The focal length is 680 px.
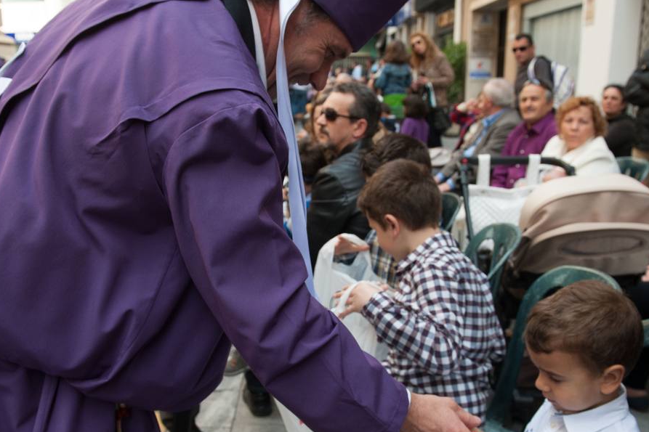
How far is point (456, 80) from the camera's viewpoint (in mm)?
17310

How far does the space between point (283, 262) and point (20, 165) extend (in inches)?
19.6

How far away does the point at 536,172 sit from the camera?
410cm

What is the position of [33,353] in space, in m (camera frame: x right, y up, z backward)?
(-0.51, -0.24, -1.14)

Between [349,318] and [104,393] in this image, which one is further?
[349,318]

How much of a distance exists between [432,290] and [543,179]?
98.7 inches

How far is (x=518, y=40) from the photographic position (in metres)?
7.59

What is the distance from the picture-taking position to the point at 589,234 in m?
3.10

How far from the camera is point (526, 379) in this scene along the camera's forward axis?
332cm

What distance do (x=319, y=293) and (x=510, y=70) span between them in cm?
1273

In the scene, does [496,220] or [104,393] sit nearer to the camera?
[104,393]

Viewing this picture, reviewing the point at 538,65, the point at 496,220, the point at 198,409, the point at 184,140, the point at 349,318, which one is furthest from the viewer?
the point at 538,65

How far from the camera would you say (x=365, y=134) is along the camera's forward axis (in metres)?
3.98

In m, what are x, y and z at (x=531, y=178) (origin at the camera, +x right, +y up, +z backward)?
(1.23, 0.22, -4.10)

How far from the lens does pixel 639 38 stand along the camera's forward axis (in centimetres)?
874

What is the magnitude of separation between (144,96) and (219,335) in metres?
0.45

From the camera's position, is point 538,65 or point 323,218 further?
point 538,65

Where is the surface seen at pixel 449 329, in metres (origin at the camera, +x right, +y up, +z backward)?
(0.37, -0.34, -2.04)

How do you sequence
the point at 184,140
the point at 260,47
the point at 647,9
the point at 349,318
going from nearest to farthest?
the point at 184,140
the point at 260,47
the point at 349,318
the point at 647,9

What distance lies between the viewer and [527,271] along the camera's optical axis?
327 centimetres

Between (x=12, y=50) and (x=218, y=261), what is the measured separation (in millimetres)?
16573

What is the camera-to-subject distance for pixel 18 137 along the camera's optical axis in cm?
119

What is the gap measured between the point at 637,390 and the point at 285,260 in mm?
2999
